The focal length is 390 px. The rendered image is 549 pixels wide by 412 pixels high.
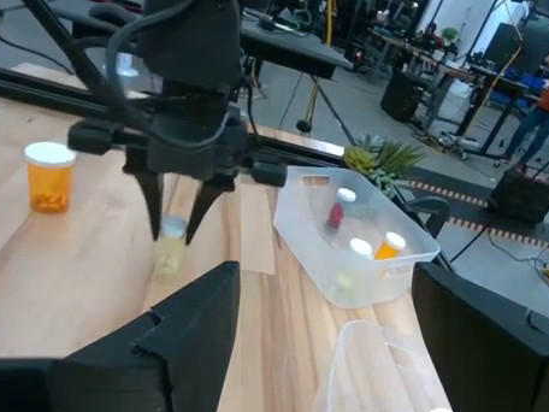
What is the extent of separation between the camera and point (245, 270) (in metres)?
0.448

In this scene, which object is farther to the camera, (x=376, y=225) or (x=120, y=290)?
(x=376, y=225)

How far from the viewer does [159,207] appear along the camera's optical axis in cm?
36.3

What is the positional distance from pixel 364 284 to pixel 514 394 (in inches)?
14.71

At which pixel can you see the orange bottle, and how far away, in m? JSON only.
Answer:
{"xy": [51, 175], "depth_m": 0.409}

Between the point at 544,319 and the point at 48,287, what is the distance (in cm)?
38.0

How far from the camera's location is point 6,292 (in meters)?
0.336

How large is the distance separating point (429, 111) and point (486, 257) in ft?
8.366

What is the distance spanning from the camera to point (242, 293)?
41.7 cm

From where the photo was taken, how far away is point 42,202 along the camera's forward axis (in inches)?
16.77

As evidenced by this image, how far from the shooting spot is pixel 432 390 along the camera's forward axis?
37.5 centimetres

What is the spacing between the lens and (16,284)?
0.344 meters

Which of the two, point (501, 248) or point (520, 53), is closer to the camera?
point (501, 248)

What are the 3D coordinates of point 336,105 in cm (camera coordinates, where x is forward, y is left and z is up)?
(465.8, -75.3, 120.9)

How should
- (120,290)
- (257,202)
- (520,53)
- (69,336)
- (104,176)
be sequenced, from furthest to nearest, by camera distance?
(520,53), (257,202), (104,176), (120,290), (69,336)

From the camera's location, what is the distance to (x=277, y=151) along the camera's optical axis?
2.430 feet

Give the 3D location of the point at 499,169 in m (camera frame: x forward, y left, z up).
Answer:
(4.486, -2.687, 0.440)

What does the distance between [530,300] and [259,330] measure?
104.36 inches
